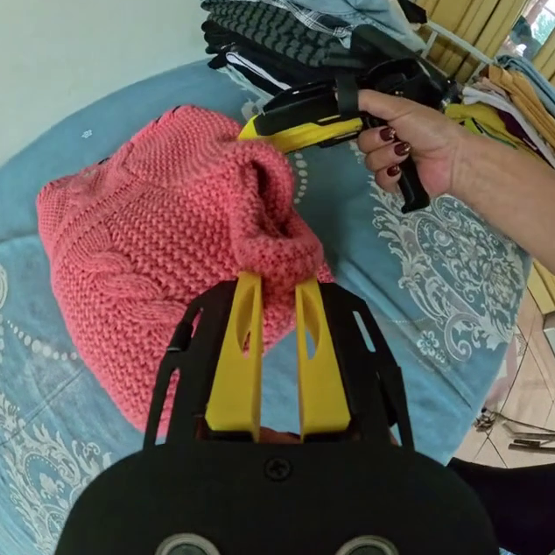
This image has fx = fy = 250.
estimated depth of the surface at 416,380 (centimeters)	31.1
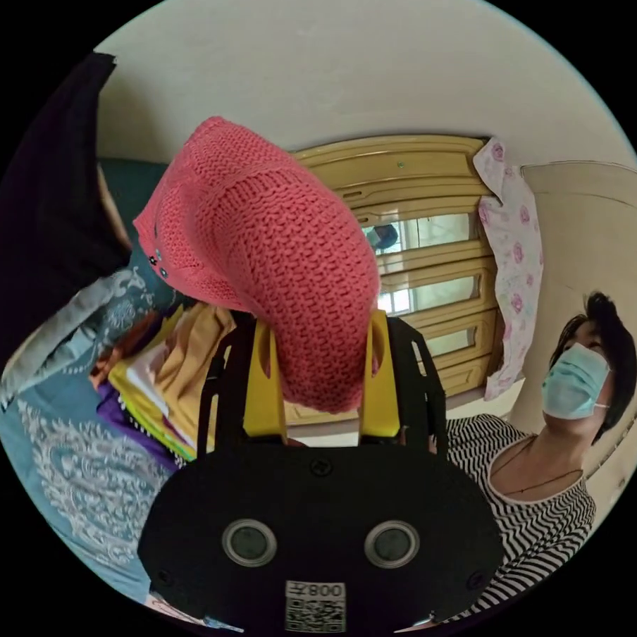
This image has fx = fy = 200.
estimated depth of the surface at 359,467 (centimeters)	4.6
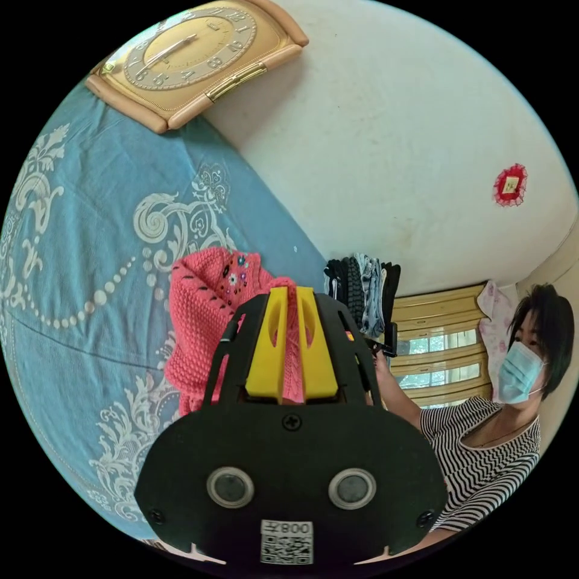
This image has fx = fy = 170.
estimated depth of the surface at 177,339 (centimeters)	24.1
